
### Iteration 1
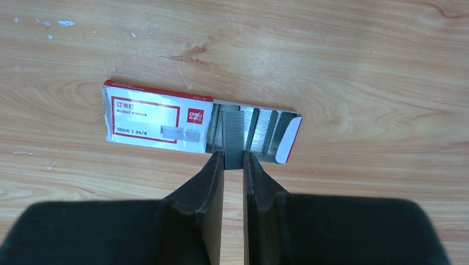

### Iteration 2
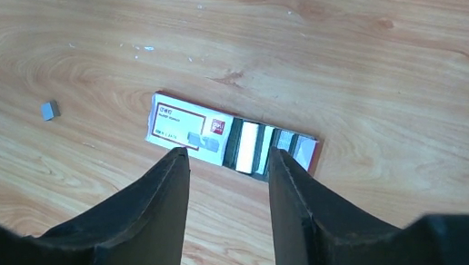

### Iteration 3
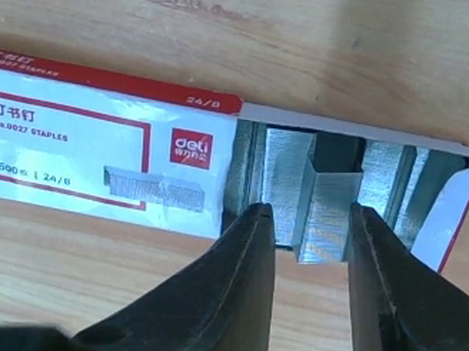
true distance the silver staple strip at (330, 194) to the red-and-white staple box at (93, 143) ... 0.060 m
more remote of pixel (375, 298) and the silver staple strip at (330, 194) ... the silver staple strip at (330, 194)
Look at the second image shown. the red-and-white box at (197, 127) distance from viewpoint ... 0.288 m
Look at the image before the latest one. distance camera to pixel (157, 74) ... 0.309 m
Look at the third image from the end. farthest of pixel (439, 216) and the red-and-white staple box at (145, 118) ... pixel (439, 216)
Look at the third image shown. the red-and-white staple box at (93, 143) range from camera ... 0.156 m
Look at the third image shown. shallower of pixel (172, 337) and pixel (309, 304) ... pixel (172, 337)
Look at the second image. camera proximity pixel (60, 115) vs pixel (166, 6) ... pixel (166, 6)
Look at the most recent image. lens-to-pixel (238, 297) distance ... 0.091 m
